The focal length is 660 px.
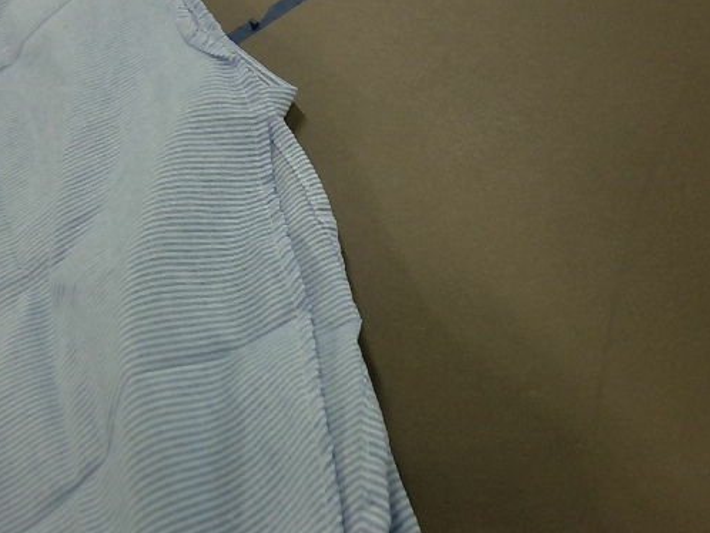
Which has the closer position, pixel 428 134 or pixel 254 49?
pixel 428 134

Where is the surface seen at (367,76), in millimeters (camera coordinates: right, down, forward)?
(5, -84, 292)

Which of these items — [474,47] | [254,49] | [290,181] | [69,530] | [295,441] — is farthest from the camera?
[254,49]

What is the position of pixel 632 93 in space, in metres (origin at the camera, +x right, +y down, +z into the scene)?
(0.106, -0.066, 0.254)

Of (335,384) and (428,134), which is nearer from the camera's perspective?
(335,384)

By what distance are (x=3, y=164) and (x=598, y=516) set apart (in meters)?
0.280

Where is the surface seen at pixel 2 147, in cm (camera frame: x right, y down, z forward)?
(-16.4, -5.5, 30.2)

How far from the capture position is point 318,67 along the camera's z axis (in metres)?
0.302

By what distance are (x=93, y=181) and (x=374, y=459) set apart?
0.166m

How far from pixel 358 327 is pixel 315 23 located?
165 millimetres

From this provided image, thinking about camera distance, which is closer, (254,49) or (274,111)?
(274,111)

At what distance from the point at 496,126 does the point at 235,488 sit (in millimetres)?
168

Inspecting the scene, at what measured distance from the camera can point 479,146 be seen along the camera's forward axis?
0.262 metres

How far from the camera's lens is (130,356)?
20.3cm

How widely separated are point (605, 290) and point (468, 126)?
86 millimetres

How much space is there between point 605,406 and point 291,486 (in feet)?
0.336

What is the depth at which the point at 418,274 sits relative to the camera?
24.8cm

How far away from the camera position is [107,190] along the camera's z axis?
0.852ft

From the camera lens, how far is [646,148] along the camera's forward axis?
0.243 meters

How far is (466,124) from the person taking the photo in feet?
0.879

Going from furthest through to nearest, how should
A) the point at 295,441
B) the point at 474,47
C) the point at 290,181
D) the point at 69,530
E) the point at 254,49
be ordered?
the point at 254,49 → the point at 474,47 → the point at 290,181 → the point at 69,530 → the point at 295,441

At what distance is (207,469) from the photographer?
0.187m

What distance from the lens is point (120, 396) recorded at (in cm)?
19.9
